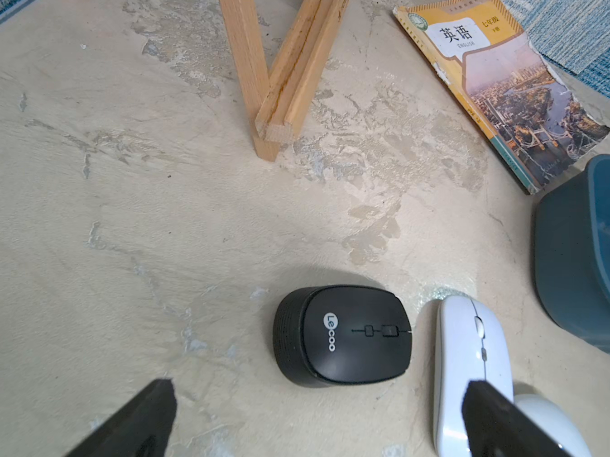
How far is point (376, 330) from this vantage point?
0.627ft

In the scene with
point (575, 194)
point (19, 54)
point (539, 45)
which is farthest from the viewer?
point (539, 45)

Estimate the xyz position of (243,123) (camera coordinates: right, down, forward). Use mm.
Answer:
(-50, -82, 254)

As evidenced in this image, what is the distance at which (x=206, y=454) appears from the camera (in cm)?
17.1

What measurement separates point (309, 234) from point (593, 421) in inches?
10.62

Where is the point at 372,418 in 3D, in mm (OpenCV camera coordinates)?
(44, 115, 197)

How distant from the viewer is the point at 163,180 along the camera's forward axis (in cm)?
22.0

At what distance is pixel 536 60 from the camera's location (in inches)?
15.12

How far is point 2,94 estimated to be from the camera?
215mm

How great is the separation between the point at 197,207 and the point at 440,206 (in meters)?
0.21

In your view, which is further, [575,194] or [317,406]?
[575,194]

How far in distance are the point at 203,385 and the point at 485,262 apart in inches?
9.57

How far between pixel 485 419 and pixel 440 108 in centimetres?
31.6

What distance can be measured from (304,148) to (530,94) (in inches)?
12.33

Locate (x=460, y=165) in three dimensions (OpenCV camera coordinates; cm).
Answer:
(16.0, -6.1, 30.2)

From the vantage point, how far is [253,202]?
9.08 inches

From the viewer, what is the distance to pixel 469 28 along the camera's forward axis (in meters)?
0.38

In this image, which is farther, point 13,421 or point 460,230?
point 460,230

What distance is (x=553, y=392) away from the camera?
23.6 cm

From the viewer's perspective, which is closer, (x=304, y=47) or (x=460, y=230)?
(x=304, y=47)

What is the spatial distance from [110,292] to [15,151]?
0.11 metres

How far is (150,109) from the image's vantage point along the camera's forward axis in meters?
0.24

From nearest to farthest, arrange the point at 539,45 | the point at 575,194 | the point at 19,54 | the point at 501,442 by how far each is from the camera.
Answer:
the point at 501,442, the point at 19,54, the point at 575,194, the point at 539,45
